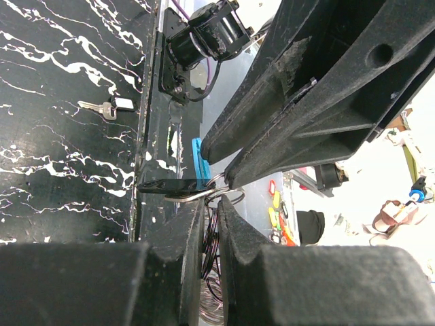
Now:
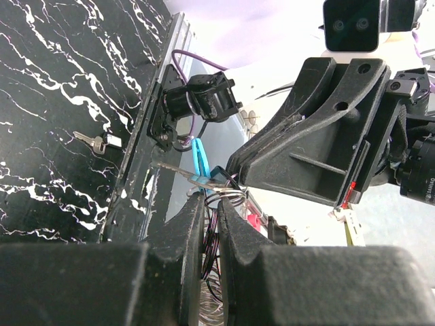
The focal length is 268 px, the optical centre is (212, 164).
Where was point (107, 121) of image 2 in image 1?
[112, 84]
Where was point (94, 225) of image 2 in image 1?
[124, 192]
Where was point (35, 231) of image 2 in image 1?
[64, 207]
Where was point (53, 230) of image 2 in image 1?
[82, 203]
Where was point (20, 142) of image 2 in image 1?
[24, 122]
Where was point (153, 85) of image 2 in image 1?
[155, 36]
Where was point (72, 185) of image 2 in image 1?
[90, 156]
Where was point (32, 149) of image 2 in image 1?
[39, 127]
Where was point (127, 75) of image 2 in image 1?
[121, 29]
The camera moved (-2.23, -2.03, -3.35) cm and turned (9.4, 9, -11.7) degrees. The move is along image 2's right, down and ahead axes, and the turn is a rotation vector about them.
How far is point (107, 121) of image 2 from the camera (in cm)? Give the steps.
Match in image 1: (112, 84)
Lens distortion: small
With the camera's turn undone = (112, 84) rotated by (-9.4, -9, 11.7) degrees = (81, 103)
Shift in x = 81 - 107 = -26 px
Pixels from centre = 81 - 212 = -131 px
Depth = (focal length × move right - pixels from centre × move ahead) / shift = (268 × (-2.23) - (-131) × (-3.35)) / (-26) = (-597.64 - 438.85) / (-26) = -1036.49 / (-26) = 39.9 cm
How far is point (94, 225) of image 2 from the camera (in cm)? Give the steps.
Match in image 1: (124, 192)
Lens distortion: small
With the camera's turn undone = (124, 192) rotated by (-9.4, -9, 11.7) degrees = (62, 216)
Shift in x = 62 - 94 = -32 px
Pixels from centre = 62 - 212 = -150 px
Depth = (focal length × move right - pixels from centre × move ahead) / shift = (268 × (-2.23) - (-150) × (-3.35)) / (-32) = (-597.64 - 502.5) / (-32) = -1100.14 / (-32) = 34.4 cm
